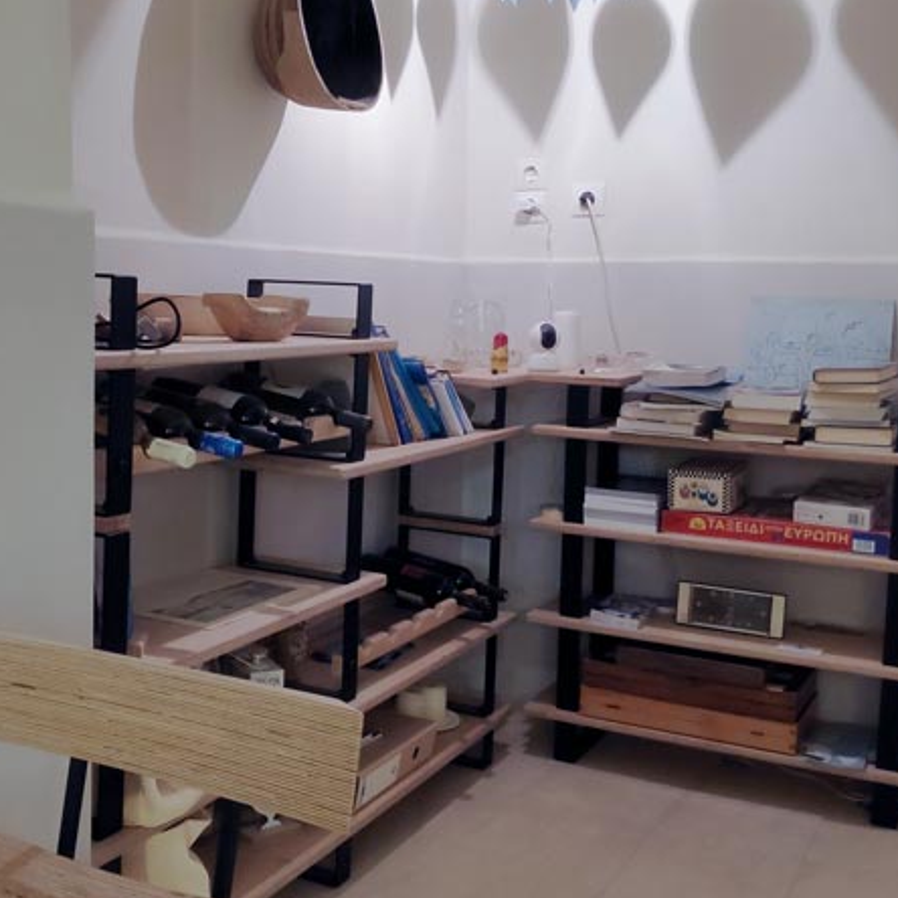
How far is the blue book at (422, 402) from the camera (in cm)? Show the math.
Edge pixels: (408, 356), (438, 438)
True span ≈ 21.0 cm
Apparent span = sqrt((438 - 408)^2 + (438 - 356)^2) = 87 px
Focal length ≈ 1260 px
Depth = focal length * true span / apparent span = 1260 * 21.0 / 87 = 304.1 cm
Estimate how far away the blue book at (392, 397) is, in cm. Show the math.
Edge pixels: (385, 351), (409, 443)
True span ≈ 22.1 cm
Apparent span = sqrt((409 - 385)^2 + (443 - 351)^2) = 95 px
Depth = focal length * true span / apparent span = 1260 * 22.1 / 95 = 293.1 cm
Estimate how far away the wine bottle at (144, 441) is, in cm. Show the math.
Edge pixels: (93, 435), (197, 452)
True span ≈ 16.8 cm
Apparent span = sqrt((197 - 93)^2 + (452 - 435)^2) = 105 px
Depth = focal length * true span / apparent span = 1260 * 16.8 / 105 = 201.6 cm
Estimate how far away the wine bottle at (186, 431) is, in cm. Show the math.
Edge pixels: (140, 436), (244, 441)
True span ≈ 17.9 cm
Apparent span = sqrt((244 - 140)^2 + (441 - 436)^2) = 104 px
Depth = focal length * true span / apparent span = 1260 * 17.9 / 104 = 216.9 cm
